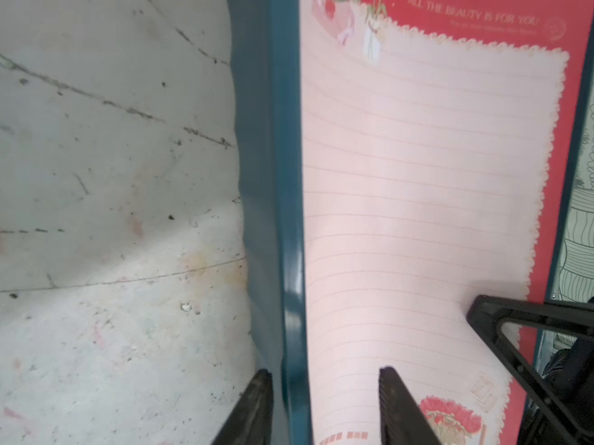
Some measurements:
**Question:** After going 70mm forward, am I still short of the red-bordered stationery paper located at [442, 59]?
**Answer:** yes

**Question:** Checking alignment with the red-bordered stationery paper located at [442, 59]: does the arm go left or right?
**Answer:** right

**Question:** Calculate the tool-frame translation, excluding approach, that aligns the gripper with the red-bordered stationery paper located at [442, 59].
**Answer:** right by 53mm; up by 85mm

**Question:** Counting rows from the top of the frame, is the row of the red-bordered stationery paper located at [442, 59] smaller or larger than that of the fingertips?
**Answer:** smaller

